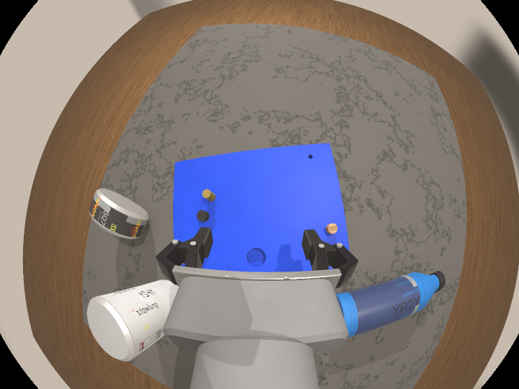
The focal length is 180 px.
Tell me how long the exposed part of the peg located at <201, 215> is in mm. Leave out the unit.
8

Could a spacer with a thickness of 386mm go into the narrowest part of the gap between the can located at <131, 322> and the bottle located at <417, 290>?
No.

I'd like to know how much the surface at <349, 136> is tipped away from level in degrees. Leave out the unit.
0

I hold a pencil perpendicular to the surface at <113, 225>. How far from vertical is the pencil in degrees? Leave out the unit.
46

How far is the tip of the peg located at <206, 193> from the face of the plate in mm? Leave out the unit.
19

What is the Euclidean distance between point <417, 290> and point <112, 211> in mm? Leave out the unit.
360

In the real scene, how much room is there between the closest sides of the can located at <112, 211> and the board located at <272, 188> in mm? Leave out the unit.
36

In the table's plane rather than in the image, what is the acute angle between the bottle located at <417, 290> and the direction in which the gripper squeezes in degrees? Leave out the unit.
5

